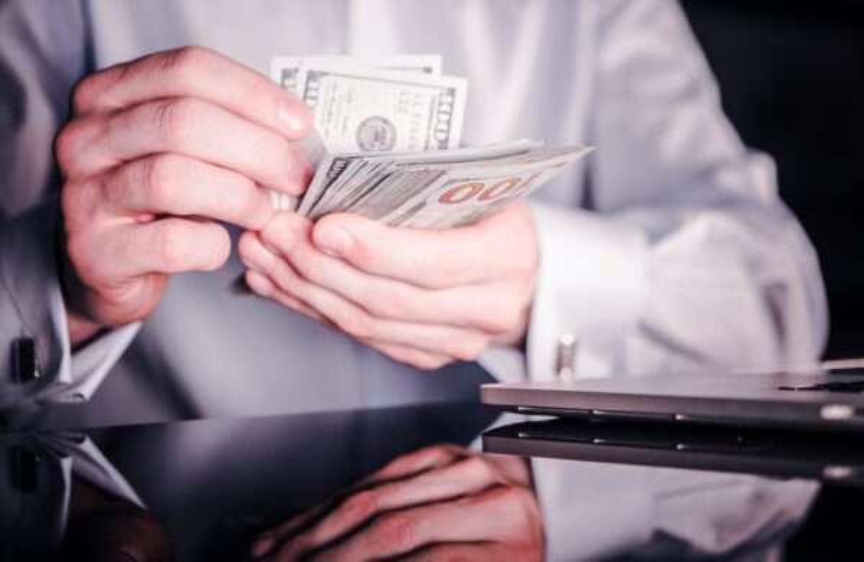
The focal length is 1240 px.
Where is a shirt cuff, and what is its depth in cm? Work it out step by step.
Position in the image: (583, 283)
Endpoints: (555, 375), (602, 218)
Size in the image = sqrt((602 - 555)**2 + (375 - 218)**2) = 164 px
Actual size ~ 6.6 cm
Depth = focal length * actual size / size in the image = 1240 * 6.6 / 164 = 49.9 cm
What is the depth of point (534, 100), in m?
0.642
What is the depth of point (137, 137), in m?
0.374
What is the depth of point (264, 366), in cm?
56.4
